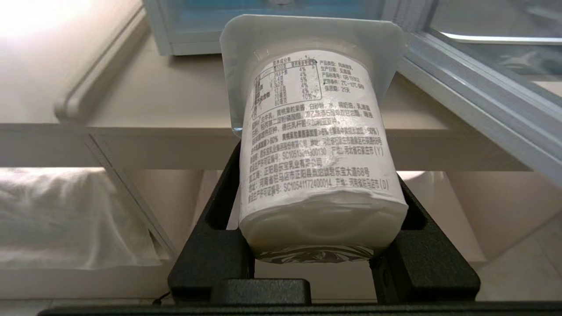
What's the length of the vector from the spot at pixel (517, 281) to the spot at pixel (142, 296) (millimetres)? 1427 mm.
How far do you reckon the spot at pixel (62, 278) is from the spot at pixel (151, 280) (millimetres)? 248 mm.
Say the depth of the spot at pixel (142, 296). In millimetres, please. 1012 mm.
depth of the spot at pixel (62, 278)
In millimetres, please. 824 mm.
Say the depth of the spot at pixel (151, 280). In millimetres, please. 860 mm.
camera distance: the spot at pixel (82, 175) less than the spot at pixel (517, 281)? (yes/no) Yes.
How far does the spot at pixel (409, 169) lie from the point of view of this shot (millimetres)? 439 mm.
